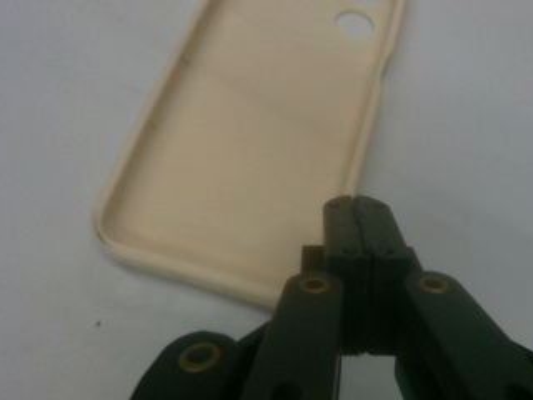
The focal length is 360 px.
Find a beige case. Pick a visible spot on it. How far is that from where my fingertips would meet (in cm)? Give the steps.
Where the fingertips would meet: pixel (347, 227), depth ≈ 11.2 cm
Beige case: pixel (247, 145), depth ≈ 13.8 cm
Ahead = object depth - fingertip depth = 13.8 - 11.2 = 2.6 cm
Right of the fingertips ≈ -3.6 cm
Down from the fingertips ≈ -2.9 cm
Straight-line distance = √(ahead² + right² + down²) = √(2.6² + (-3.6)² + (-2.9)²) = 5.3 cm
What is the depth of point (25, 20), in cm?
15.3
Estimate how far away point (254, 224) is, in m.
0.13
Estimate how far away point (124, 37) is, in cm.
15.4
